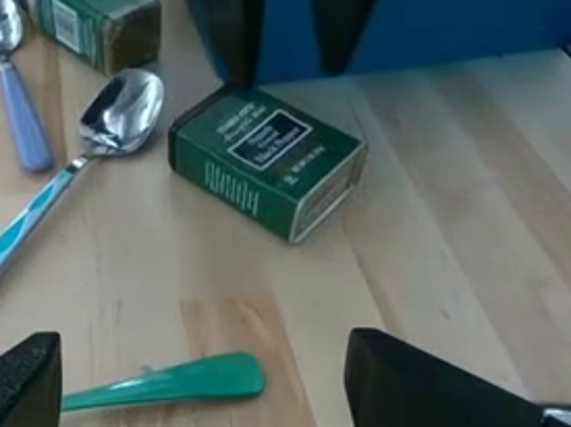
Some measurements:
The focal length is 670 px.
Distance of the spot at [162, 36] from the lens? Depth: 44.1 centimeters.
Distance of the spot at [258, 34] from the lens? Depth: 29.5 centimeters.
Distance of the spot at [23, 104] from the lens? Depth: 36.8 centimeters.
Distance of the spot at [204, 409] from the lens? Depth: 26.7 centimeters.
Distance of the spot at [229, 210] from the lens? Depth: 34.3 centimeters.
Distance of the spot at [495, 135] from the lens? Depth: 40.9 centimeters.
